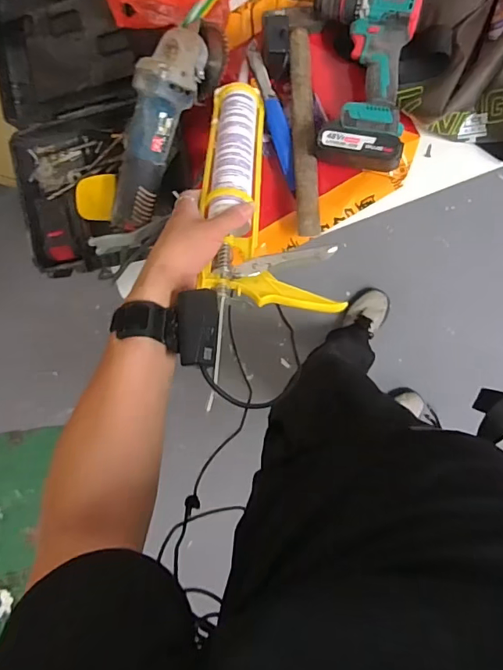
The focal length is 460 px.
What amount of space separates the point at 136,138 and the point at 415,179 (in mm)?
394

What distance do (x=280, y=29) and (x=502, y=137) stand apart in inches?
13.00

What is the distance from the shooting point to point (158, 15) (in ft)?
2.016

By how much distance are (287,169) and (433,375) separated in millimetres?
990

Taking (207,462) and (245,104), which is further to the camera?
(207,462)

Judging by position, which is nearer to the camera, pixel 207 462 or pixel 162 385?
pixel 162 385

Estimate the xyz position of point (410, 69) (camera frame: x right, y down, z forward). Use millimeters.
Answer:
(217, -360, 585)

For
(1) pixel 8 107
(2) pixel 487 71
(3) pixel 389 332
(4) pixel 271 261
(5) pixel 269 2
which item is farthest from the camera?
(3) pixel 389 332

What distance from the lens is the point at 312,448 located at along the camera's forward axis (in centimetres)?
52.0

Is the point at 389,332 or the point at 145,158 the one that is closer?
the point at 145,158

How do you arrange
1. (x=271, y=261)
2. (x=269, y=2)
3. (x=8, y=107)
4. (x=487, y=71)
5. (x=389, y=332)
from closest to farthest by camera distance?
(x=271, y=261), (x=487, y=71), (x=269, y=2), (x=8, y=107), (x=389, y=332)

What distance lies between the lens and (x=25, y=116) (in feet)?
2.343

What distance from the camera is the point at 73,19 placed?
671 millimetres

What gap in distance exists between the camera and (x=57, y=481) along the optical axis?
15.05 inches

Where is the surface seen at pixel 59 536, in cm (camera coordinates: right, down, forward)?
(-13.9, 14.6, 35.7)

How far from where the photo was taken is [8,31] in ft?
2.243

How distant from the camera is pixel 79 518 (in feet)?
1.200

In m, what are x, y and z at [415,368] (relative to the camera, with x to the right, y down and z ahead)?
(0.512, 0.100, 1.408)

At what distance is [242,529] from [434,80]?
59.5cm

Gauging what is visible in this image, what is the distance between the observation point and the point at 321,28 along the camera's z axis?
621 millimetres

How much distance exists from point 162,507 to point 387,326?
0.936 meters

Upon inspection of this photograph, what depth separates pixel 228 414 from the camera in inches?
31.40

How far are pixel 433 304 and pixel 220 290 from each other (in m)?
1.110
